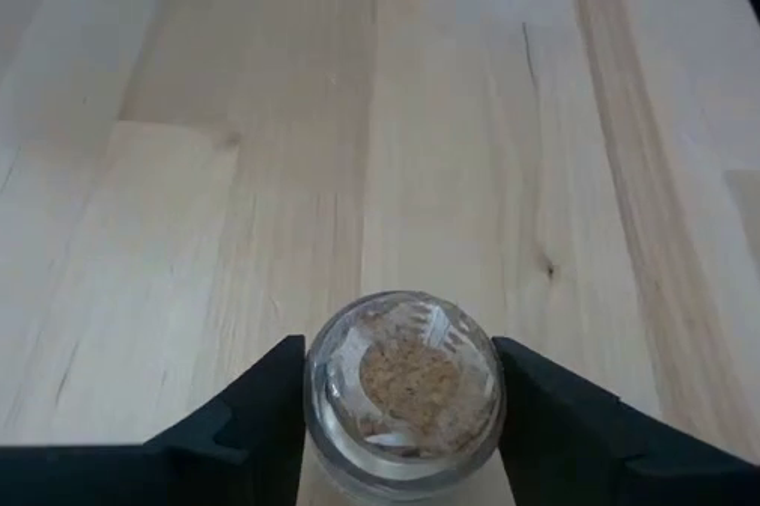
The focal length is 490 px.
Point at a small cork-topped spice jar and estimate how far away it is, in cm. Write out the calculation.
Location: (404, 369)
Edge pixels: (391, 293), (417, 499)
Apparent size = √((417 − 391)² + (499 − 293)²) = 208 px
Actual size ≈ 3.5 cm
Depth = focal length × actual size / apparent size = 490 × 3.5 / 208 = 8.2 cm
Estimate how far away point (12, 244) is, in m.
0.154
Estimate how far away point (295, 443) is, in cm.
8.7
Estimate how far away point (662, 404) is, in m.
0.147
